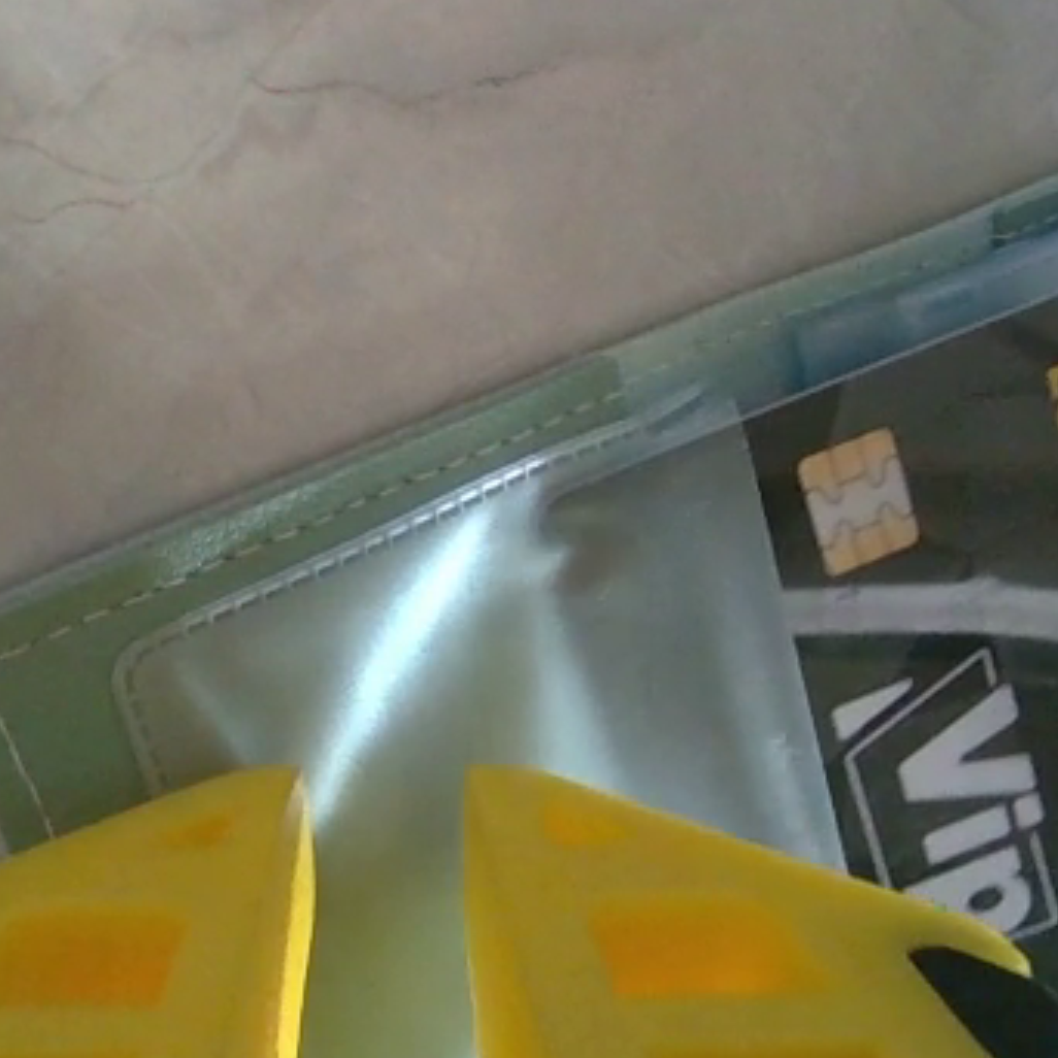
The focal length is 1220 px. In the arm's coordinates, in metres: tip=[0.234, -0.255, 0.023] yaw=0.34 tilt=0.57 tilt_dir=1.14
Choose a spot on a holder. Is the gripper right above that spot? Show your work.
Holder: at (419, 614)
Where the gripper would land: (349, 800)
Gap right in the image ≈ 0.006 m
Gap up in the image ≈ 0.015 m
Image right, in the arm's axes = (cos(yaw), sin(yaw)) = (cos(0.34), sin(0.34)) = (0.943, 0.333)
Image up, in the arm's axes = (-sin(yaw), cos(yaw)) = (-0.333, 0.943)
Move = gap right · image right + gap up · image up = 0.006 · (0.943, 0.333) + 0.015 · (-0.333, 0.943) = (0.001, 0.016) m
New position = tip + move = (0.234, -0.255) + (0.001, 0.016) = (0.235, -0.239) m
Distance to move = √(0.001² + 0.016²) = 0.016 m
Lined up (within 0.02 m)? 0.016 < 0.02, so yes
